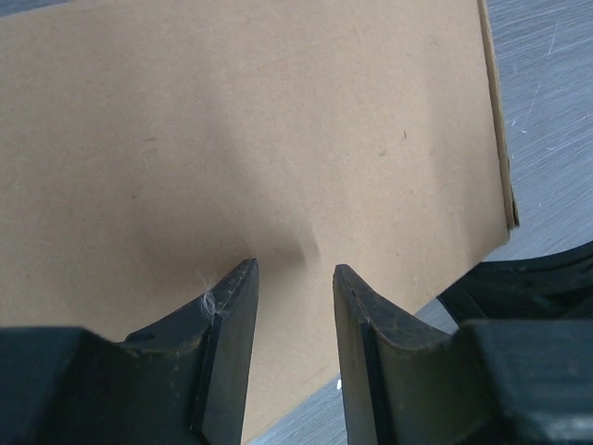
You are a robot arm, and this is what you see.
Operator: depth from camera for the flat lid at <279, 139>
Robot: 6.1 in
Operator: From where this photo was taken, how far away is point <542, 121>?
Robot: 12.7 in
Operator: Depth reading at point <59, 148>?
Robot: 4.7 in
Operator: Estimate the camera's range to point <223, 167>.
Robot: 5.7 in
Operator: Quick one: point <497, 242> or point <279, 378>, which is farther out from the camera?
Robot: Point <497, 242>
